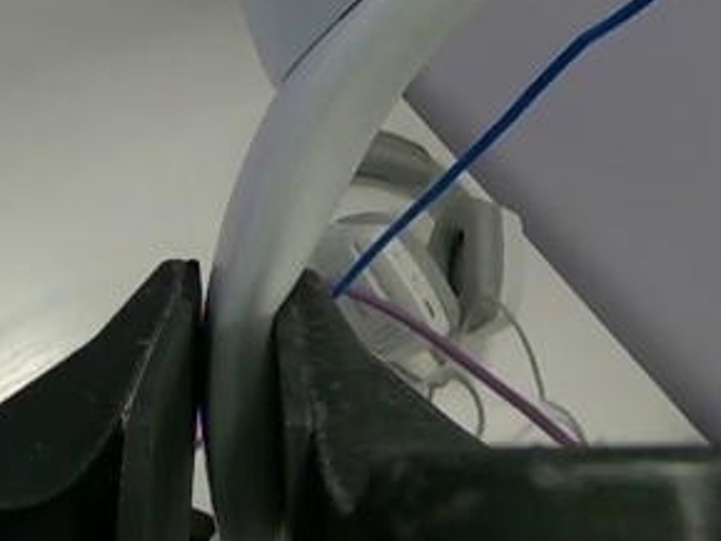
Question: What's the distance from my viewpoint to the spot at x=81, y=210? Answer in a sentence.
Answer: The range from the camera to the spot at x=81, y=210 is 68.9 centimeters.

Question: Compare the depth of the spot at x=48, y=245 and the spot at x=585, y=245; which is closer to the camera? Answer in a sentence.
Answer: For the spot at x=48, y=245 versus the spot at x=585, y=245, closer to the camera is the spot at x=48, y=245.

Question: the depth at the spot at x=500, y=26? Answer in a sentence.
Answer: The camera sees the spot at x=500, y=26 at a depth of 85.1 centimeters.

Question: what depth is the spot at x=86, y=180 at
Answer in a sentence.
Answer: From the lens, the spot at x=86, y=180 is about 70.4 centimeters away.

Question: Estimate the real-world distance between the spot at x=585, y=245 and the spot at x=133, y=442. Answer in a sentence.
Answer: The direct distance between the spot at x=585, y=245 and the spot at x=133, y=442 works out to 84.4 centimeters.

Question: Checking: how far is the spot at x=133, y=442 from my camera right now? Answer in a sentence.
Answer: The distance from the camera to the spot at x=133, y=442 is 8.3 centimeters.

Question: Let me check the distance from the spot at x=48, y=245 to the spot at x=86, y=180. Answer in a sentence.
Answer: The Euclidean distance from the spot at x=48, y=245 to the spot at x=86, y=180 measures 6.6 centimeters.

